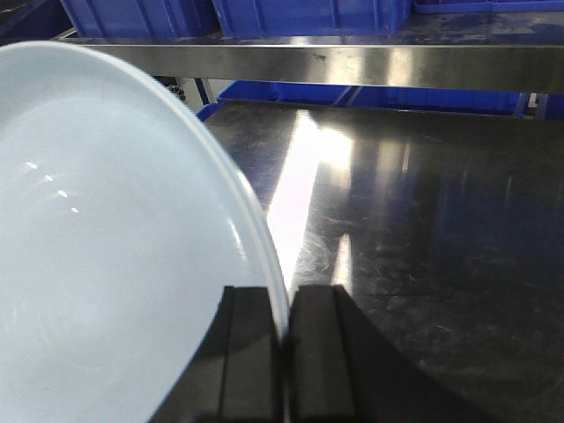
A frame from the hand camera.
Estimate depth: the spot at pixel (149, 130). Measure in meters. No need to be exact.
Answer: Around 0.15 m.
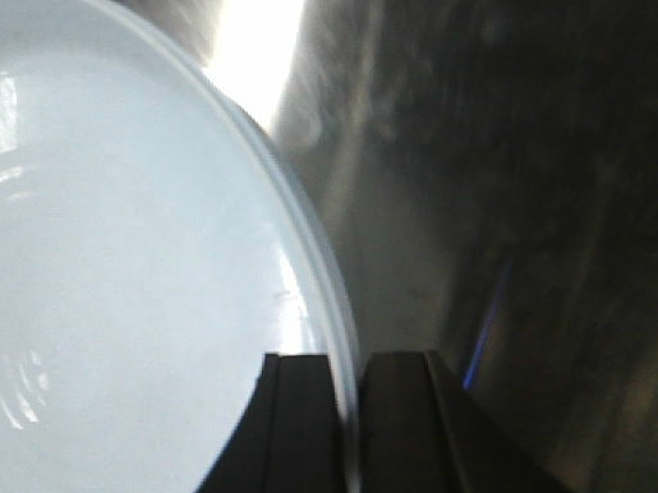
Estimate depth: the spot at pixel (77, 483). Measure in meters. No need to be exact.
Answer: Around 0.17 m.
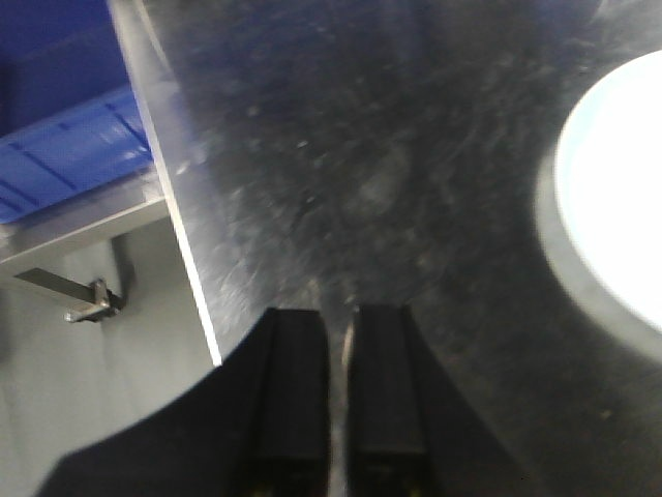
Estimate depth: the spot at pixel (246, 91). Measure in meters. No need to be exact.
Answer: Around 0.35 m.
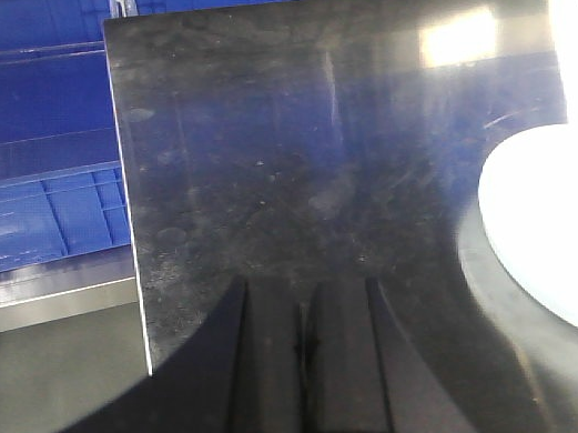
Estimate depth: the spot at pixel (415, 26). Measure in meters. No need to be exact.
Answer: Around 0.55 m.
